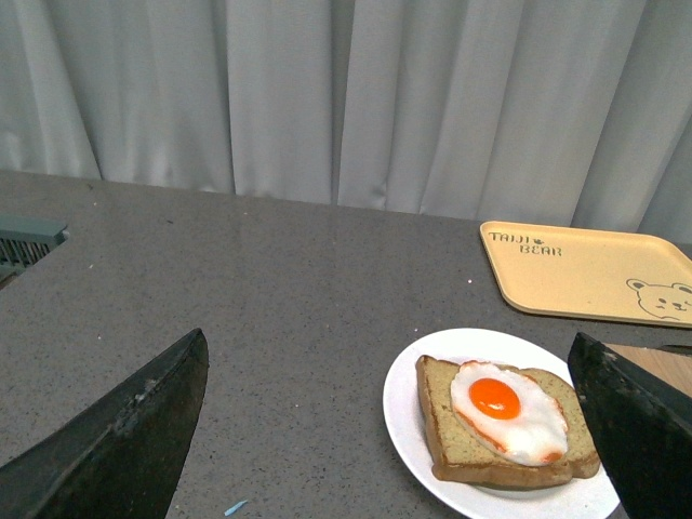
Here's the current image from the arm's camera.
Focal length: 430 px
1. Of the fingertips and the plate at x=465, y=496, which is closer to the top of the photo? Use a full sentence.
The fingertips are nearer the top of the photo than the plate at x=465, y=496.
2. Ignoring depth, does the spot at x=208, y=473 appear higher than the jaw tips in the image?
No.
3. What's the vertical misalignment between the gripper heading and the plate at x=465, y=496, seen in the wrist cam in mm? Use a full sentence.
In the wrist camera image, the vertical offset of the plate at x=465, y=496 from the gripper's pointing line is 233 mm down.
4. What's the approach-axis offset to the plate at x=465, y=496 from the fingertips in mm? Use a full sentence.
For the fingertips to be even with the plate at x=465, y=496, the arm must advance 106 mm.
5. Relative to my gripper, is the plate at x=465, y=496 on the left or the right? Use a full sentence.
Relative to the end effector, the plate at x=465, y=496 falls on the right.
